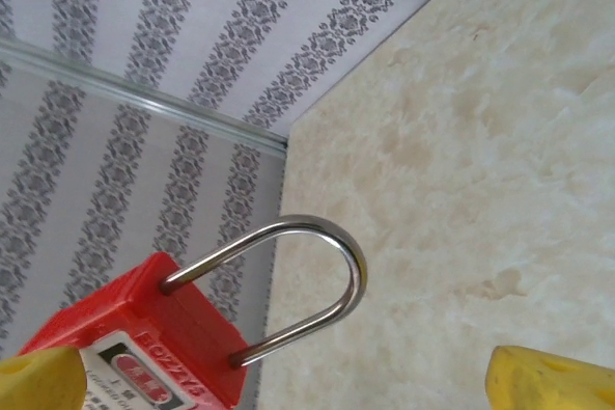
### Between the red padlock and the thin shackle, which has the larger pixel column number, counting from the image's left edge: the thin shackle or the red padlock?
the thin shackle

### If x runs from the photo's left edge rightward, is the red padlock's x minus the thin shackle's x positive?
no

